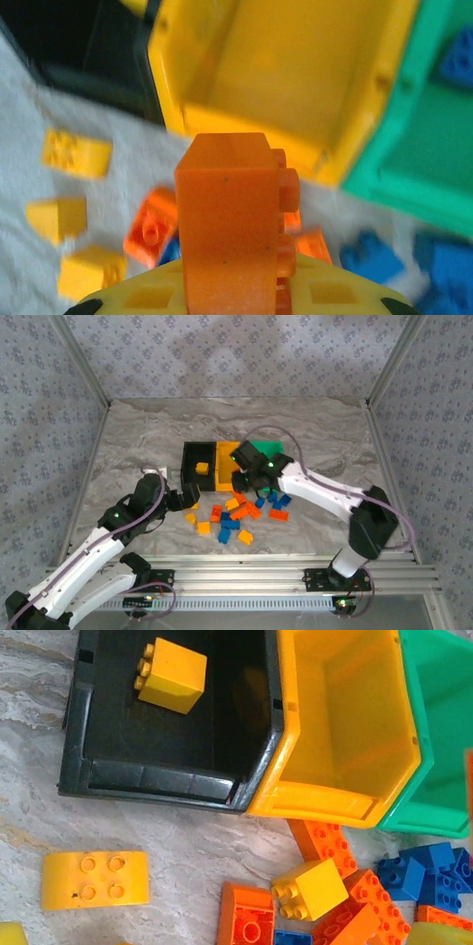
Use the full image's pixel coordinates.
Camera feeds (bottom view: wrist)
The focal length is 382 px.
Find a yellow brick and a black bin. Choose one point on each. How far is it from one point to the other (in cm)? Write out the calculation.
Yellow brick: at (172, 675), depth: about 25.4 cm
Black bin: at (157, 776), depth: about 22.8 cm
Offset across the image: about 7.0 cm
Depth offset = 25.4 - 22.8 = 2.6 cm
Distance = sqrt(offset across the image^2 + depth offset^2) = sqrt(7.0^2 + 2.6^2) = 7.5 cm
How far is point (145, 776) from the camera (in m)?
0.225
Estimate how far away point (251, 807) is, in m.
0.256
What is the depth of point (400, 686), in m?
0.291
